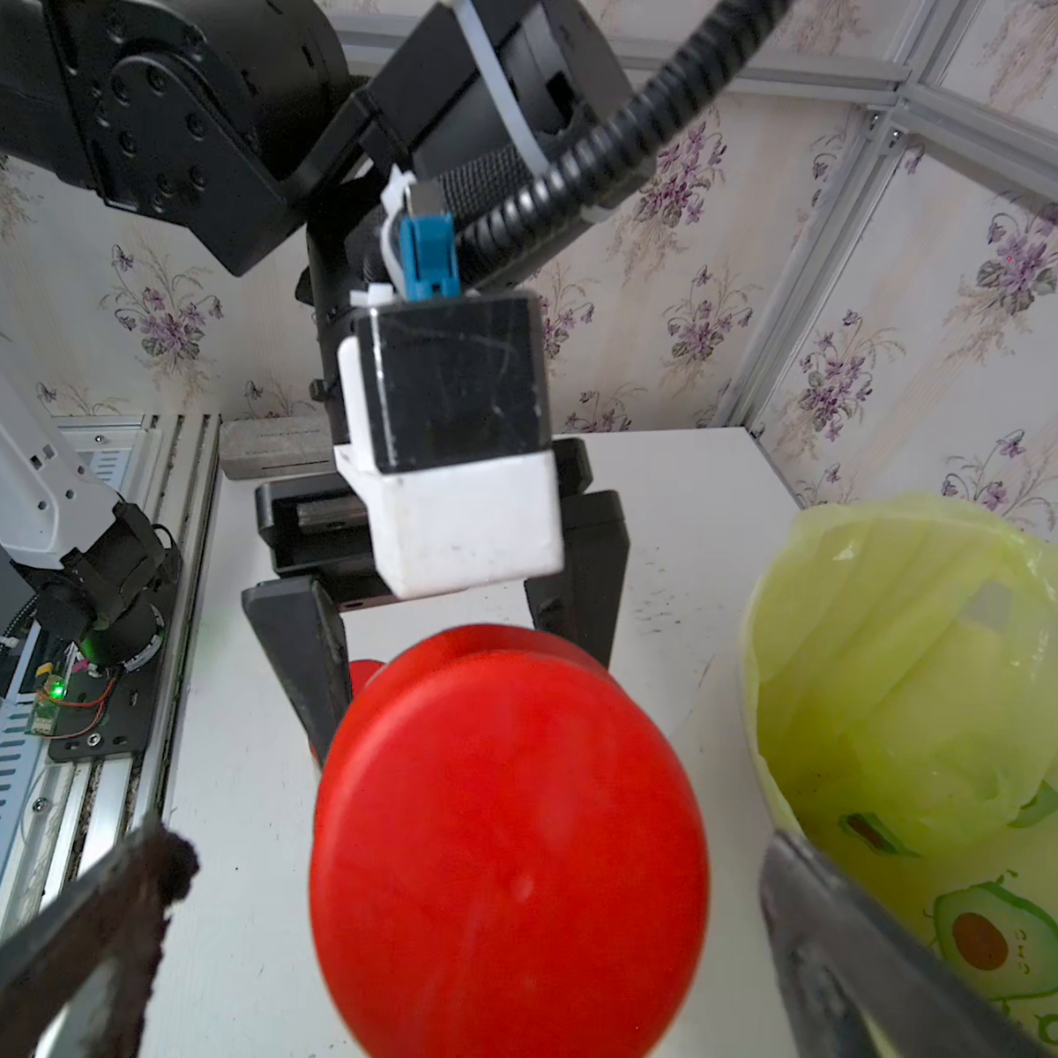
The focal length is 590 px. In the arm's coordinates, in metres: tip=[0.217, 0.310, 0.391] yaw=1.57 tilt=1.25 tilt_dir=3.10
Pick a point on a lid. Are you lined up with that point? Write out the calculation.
Lid: pixel (507, 842)
Going straight down, the gripper lands at: (462, 864)
Error right in the picture ≈ 0.007 m
Error up in the picture ≈ 0.002 m
Picture right, in the arm's axes = (cos(yaw), sin(yaw)) = (cos(1.57), sin(1.57)) = (0.001, 1.000)
Picture up, in the arm's axes = (-sin(yaw), cos(yaw)) = (-1.000, 0.001)
Move = error right · picture right + error up · picture up = 0.007 · (0.001, 1.000) + 0.002 · (-1.000, 0.001) = (-0.002, 0.007) m
New position = tip + move = (0.217, 0.310) + (-0.002, 0.007) = (0.215, 0.317) m
Length of the move = √((-0.002)² + 0.007²) = 0.007 m
Lined up (within 0.02 m)? 0.007 < 0.02, so yes
